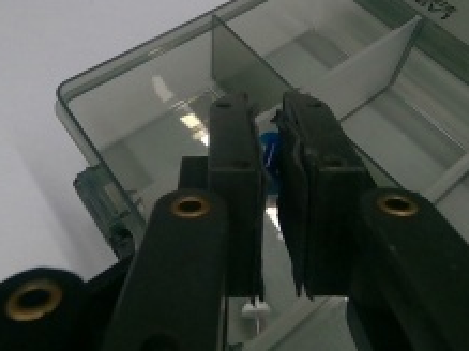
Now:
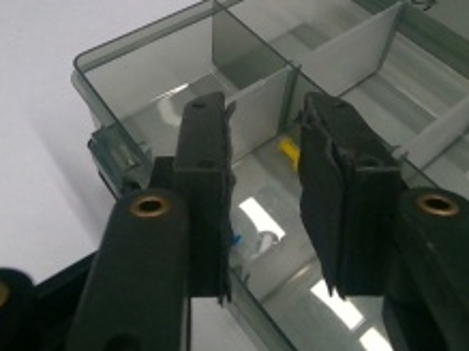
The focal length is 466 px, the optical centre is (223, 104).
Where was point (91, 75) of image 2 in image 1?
[74, 105]
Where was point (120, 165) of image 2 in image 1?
[109, 210]
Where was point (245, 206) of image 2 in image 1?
hidden
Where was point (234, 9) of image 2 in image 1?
[234, 23]
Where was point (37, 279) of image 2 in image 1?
hidden
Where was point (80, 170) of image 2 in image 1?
[66, 204]
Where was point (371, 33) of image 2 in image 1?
[386, 50]
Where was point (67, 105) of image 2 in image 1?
[54, 125]
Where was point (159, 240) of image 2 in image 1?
on the gripper
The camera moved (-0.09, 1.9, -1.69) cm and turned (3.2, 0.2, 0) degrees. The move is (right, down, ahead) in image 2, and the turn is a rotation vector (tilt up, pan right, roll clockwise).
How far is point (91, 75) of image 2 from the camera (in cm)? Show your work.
Same point in image 1: (74, 105)
Lens distortion: small
With the camera's turn undone = (74, 105) rotated by (-3.2, -0.2, 0) degrees = (72, 131)
Shift in y = 131 - 75 = 56 px
Pixels from centre = 131 - 104 = 27 px
Depth = (focal length * move down - pixels from centre * move ahead) / shift = (466 * 1.9 - 27 * (-1.69)) / 56 = (885.4 - (-45.63)) / 56 = 931.03 / 56 = 16.6 cm
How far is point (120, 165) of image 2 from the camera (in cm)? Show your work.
Same point in image 1: (109, 210)
Lens distortion: small
With the camera's turn undone = (109, 210) rotated by (-3.2, -0.2, 0) degrees = (106, 238)
Shift in y = 238 - 165 = 73 px
Pixels from centre = 238 - 104 = 134 px
Depth = (focal length * move down - pixels from centre * move ahead) / shift = (466 * 1.9 - 134 * (-1.69)) / 73 = (885.4 - (-226.46)) / 73 = 1111.86 / 73 = 15.2 cm
